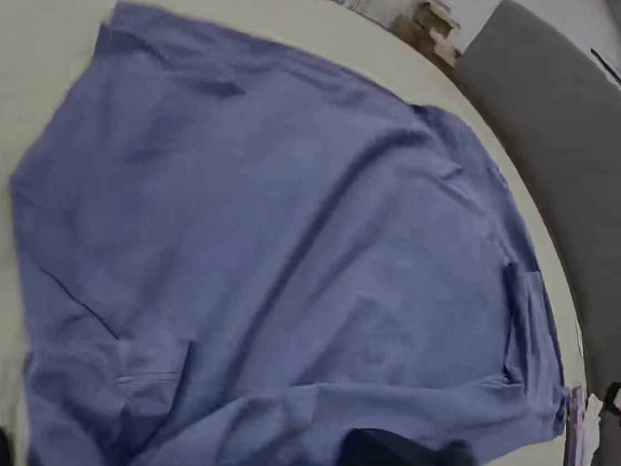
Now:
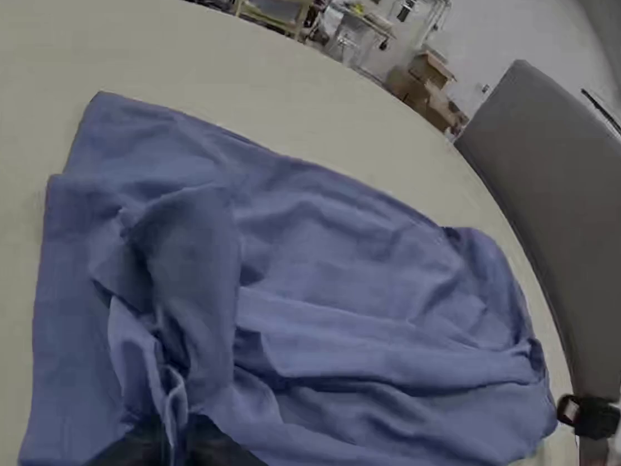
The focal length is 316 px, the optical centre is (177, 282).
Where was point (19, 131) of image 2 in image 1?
[64, 23]
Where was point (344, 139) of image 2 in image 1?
[324, 42]
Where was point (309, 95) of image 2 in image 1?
[294, 14]
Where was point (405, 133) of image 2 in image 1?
[390, 52]
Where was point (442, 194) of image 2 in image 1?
[422, 95]
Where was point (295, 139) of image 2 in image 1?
[277, 35]
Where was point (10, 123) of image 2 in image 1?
[55, 20]
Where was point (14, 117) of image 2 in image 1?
[57, 17]
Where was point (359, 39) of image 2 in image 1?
out of view
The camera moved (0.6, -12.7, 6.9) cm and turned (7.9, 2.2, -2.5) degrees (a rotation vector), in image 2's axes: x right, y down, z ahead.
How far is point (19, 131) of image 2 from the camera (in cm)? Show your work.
Same point in image 1: (64, 23)
Lens distortion: too large to triangulate
Depth by eye: about 21.8 cm
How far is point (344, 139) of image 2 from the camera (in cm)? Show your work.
Same point in image 1: (324, 42)
Lens distortion: too large to triangulate
Depth by eye: about 37.8 cm
